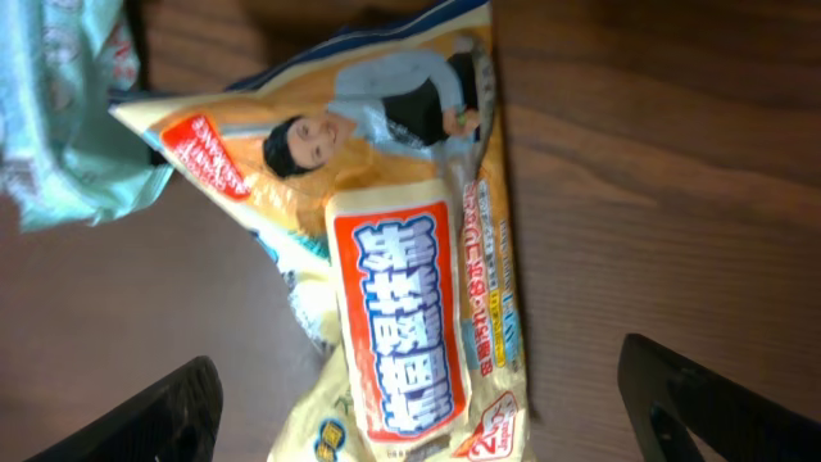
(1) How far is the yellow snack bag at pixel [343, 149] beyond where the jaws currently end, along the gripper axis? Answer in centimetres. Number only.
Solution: 5.4
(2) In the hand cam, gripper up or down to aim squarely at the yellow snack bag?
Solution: up
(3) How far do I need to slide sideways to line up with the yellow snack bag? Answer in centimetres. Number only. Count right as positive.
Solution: -2.0
